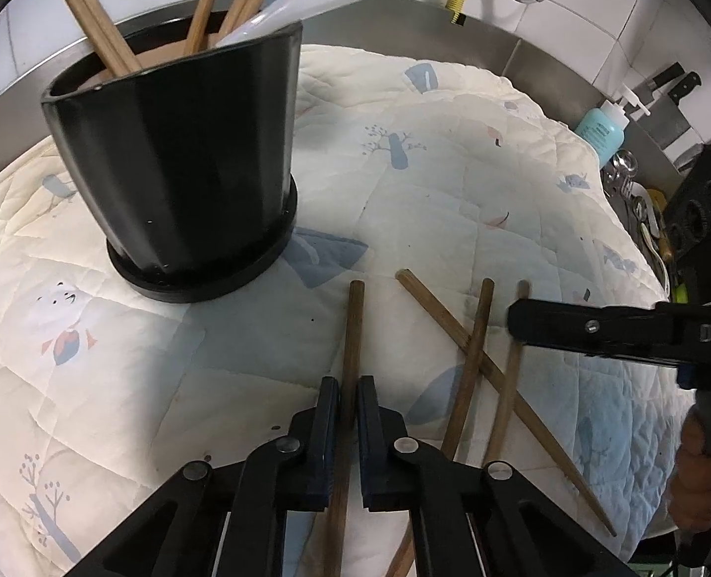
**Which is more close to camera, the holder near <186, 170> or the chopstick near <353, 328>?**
The holder.

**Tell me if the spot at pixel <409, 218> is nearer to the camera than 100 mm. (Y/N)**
N.

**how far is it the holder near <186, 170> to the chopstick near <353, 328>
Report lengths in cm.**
Approx. 9.6 cm.

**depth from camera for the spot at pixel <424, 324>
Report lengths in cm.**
Approx. 15.0 cm.

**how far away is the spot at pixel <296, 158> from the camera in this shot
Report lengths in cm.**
Approx. 19.4 cm.

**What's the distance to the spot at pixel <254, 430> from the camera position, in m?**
Approx. 0.111 m.

